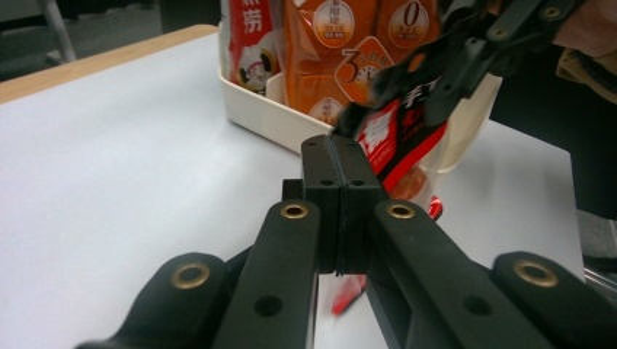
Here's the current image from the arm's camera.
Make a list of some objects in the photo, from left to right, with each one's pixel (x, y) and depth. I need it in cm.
- red white snack bag: [253, 58]; 27.5 cm
- white plastic basket: [267, 117]; 28.2 cm
- orange snack bag: [335, 48]; 25.9 cm

